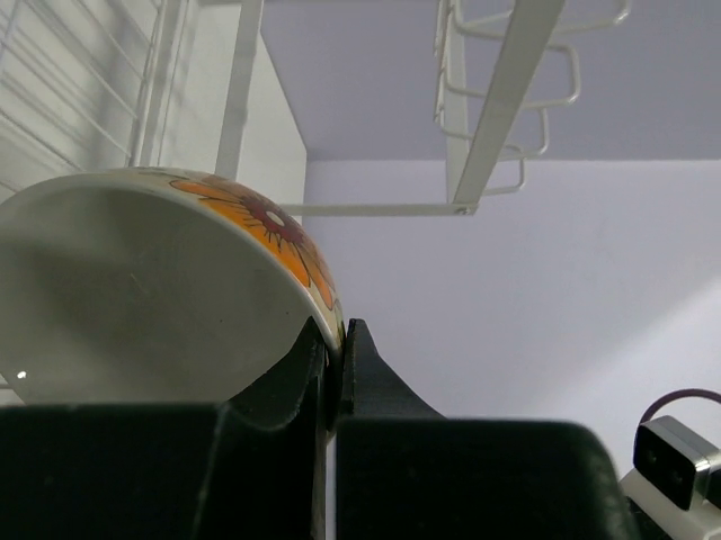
[INFO] viewer distance to point <530, 57>: 136 mm.
[INFO] proximity winner point <127, 18> vs point <517, 134>: Point <127, 18>.
[INFO] point <204, 190> z-depth: 116 mm.
[INFO] point <127, 18> / point <688, 201> distance: 1019 mm.
[INFO] measured depth of point <688, 201>: 890 mm.
